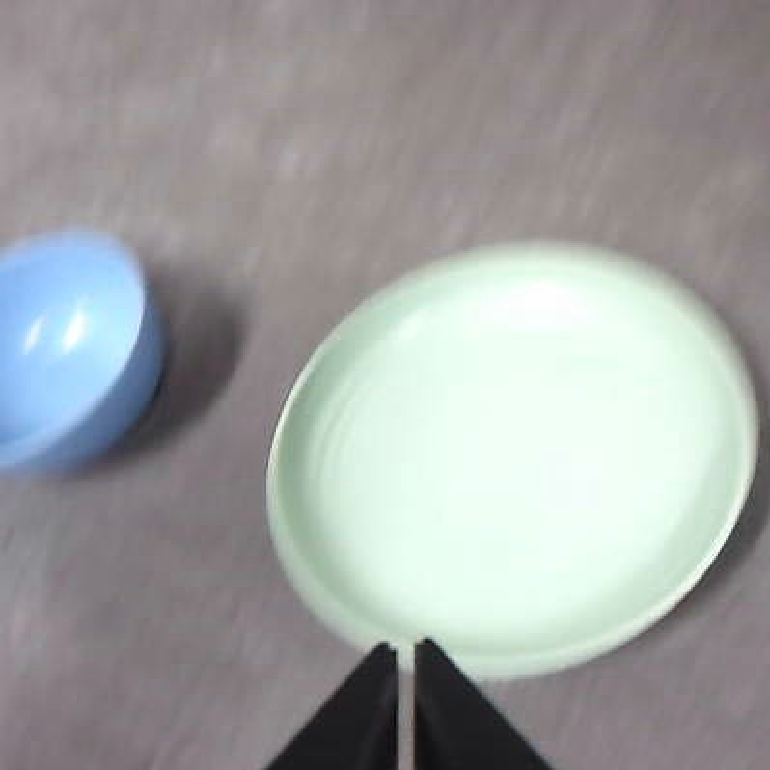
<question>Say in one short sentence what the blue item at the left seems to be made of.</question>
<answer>It seems to be made of glossy plastic or ceramic.</answer>
<question>what sideways move puts the gripper in line with the green plate at (x=514, y=452) (cm)?</question>
<answer>right by 4.9</answer>
<question>Along the approach vector, what's the offset from the TCP to the green plate at (x=514, y=452) (cm)? Just the number.</question>
<answer>25.0</answer>
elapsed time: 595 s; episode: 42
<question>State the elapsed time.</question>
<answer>595 s</answer>
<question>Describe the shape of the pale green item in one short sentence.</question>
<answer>It is round, with a raised rim.</answer>
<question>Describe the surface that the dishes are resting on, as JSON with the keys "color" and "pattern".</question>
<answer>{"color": "greyish brown", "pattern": "mottled"}</answer>
<question>In this image, is the blue bowl at (x=31, y=352) less than 20 cm from the tips of the fingers? Yes or no?</question>
<answer>No.</answer>
